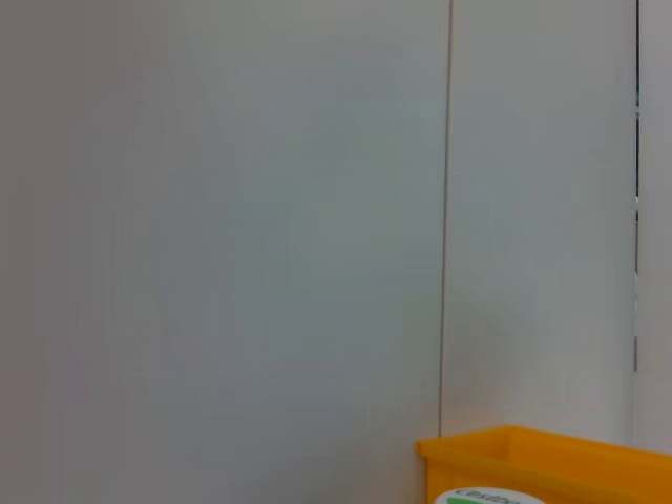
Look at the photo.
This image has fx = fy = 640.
Looking through the camera, the spot at pixel (214, 272) is about forty-one centimetres away.
The distance from the camera to the spot at pixel (550, 36) is seventy-one centimetres.
The actual distance between the spot at pixel (214, 272) and the spot at pixel (213, 144) is close to eight centimetres.
